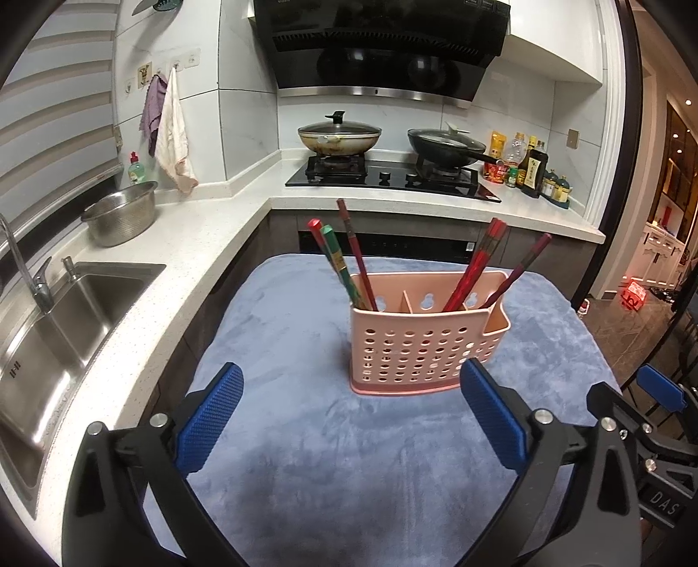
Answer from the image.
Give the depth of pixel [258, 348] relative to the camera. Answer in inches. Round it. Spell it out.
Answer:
fifteen inches
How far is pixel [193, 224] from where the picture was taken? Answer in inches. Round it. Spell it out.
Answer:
twenty-four inches
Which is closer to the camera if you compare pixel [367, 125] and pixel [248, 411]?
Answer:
pixel [248, 411]
